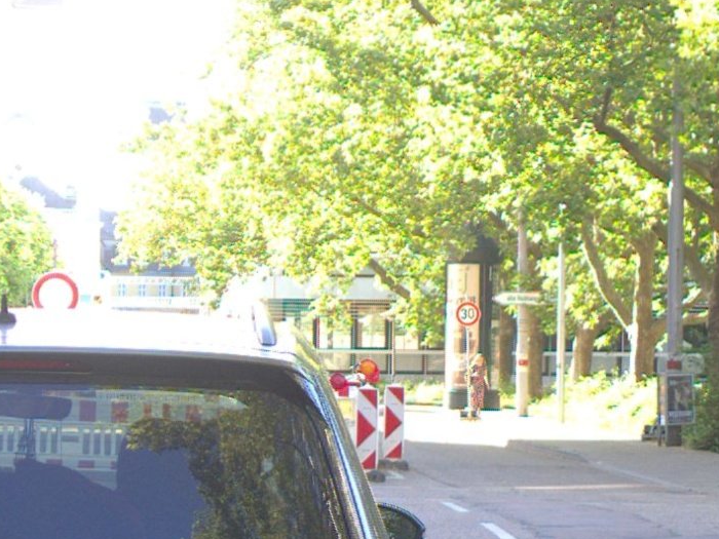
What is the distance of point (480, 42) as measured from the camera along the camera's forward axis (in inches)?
2553

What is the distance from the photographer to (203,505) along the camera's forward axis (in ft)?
20.1

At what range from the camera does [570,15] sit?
56963 millimetres

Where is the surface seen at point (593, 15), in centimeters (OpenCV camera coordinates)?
(375, -405, 5717)

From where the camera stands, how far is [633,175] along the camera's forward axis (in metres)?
72.8

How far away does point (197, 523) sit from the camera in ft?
20.3

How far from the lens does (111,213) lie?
4360 cm

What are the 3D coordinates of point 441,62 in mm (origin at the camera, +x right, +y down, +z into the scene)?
(1444, -3655, 62833)

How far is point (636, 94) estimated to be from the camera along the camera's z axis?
60282mm

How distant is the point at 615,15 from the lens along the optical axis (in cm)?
5691

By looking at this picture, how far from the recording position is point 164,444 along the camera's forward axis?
20.7ft
